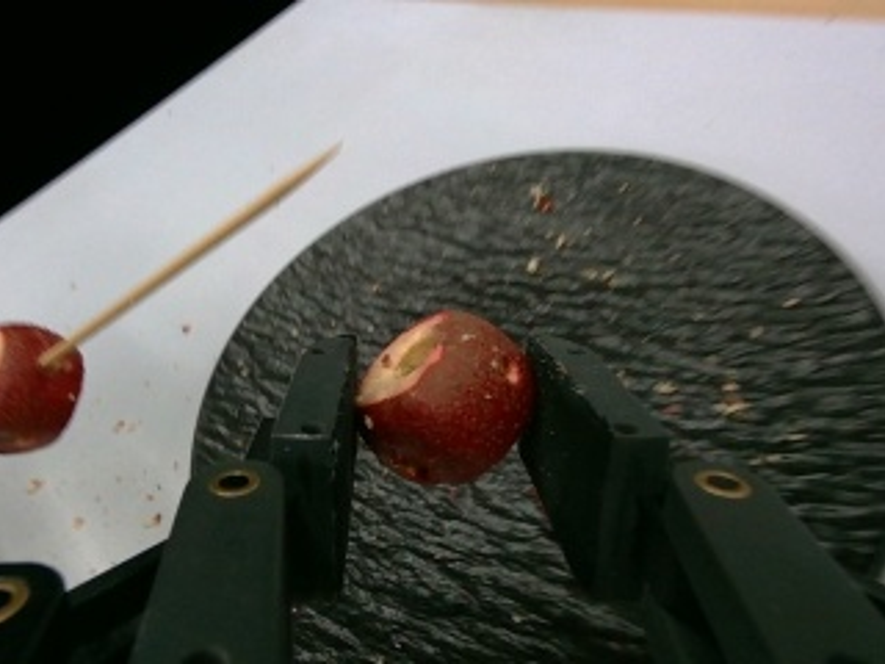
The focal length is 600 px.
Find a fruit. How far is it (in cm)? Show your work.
Pixel: (446, 383)
Edges: (383, 463), (508, 338)
Size in the image = sqrt((508 - 383)^2 + (463 - 338)^2) = 177 px
Real size: about 2.7 cm
Depth = focal length * real size / size in the image = 600 * 2.7 / 177 = 9.2 cm
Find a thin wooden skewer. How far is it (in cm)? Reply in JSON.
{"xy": [305, 172], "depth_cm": 34.1}
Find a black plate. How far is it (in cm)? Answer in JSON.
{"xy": [618, 253], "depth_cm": 21.1}
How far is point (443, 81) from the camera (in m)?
0.353
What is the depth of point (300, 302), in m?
0.242
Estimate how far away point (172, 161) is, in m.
0.409
